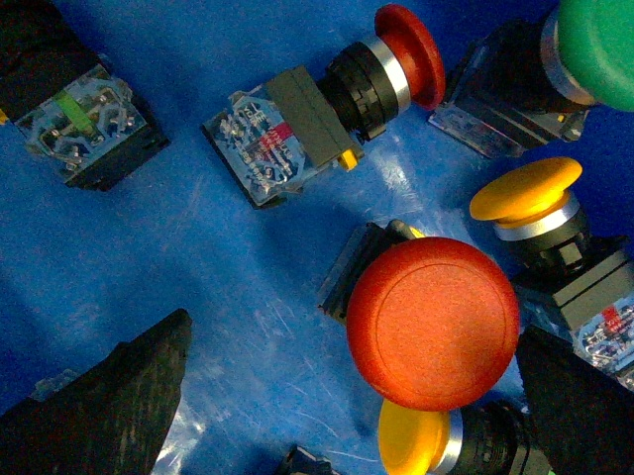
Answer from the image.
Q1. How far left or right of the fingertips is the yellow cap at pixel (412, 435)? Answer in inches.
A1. 0.9 in to the right.

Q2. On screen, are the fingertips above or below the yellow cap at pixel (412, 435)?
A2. Above.

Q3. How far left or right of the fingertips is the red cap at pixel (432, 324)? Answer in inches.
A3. 0.6 in to the right.

